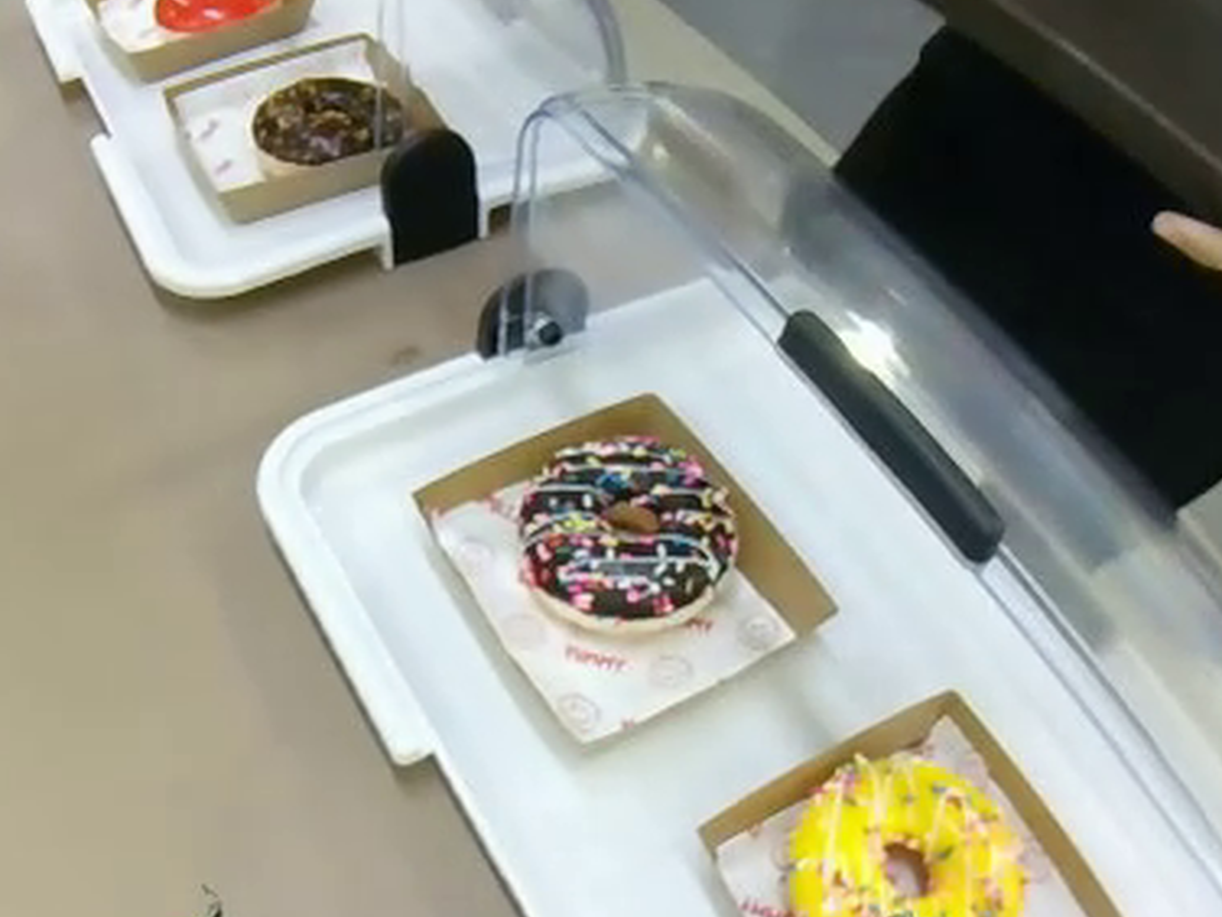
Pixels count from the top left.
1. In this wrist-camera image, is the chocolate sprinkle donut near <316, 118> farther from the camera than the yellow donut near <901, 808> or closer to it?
Farther
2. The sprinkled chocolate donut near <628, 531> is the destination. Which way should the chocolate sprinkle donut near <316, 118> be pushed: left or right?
Right
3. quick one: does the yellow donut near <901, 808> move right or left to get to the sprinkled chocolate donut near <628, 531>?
Left
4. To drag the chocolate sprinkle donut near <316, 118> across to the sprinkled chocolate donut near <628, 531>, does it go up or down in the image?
Down
